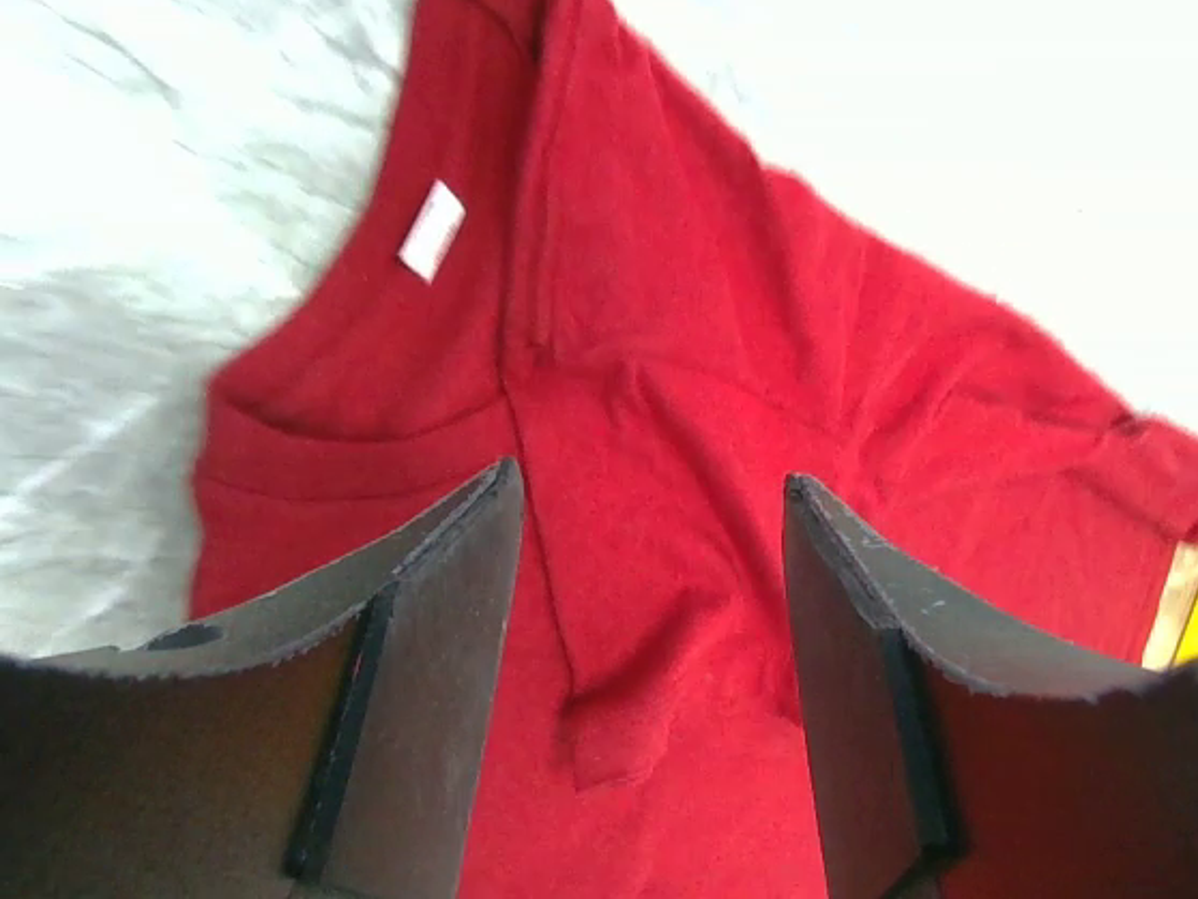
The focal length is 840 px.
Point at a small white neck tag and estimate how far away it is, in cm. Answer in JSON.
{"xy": [432, 226], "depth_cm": 26.3}
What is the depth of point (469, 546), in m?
0.114
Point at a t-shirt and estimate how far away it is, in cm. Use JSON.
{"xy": [709, 428], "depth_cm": 33.9}
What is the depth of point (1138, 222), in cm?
54.7
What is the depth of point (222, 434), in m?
0.232
